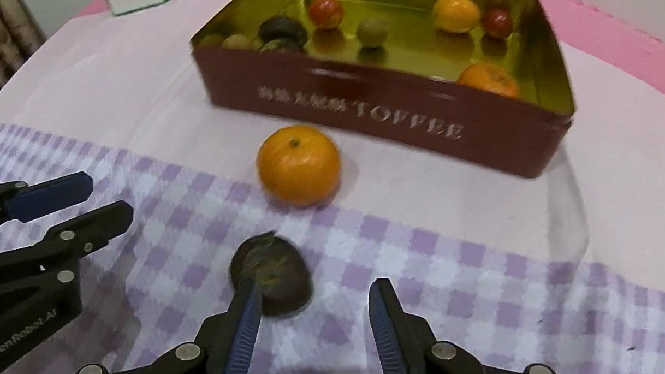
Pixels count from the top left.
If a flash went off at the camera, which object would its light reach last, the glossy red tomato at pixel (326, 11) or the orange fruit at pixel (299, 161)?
The glossy red tomato.
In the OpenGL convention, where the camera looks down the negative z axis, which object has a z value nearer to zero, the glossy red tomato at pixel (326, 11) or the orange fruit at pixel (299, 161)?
The orange fruit.
